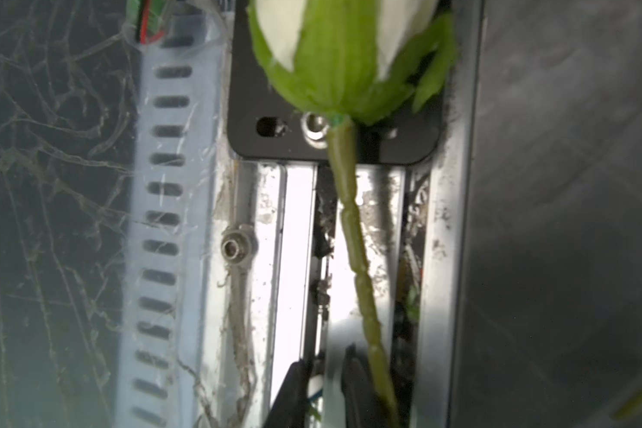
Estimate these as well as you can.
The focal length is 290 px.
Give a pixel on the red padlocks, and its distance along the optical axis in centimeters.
I can't spot any red padlocks.
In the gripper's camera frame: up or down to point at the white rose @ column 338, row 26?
up
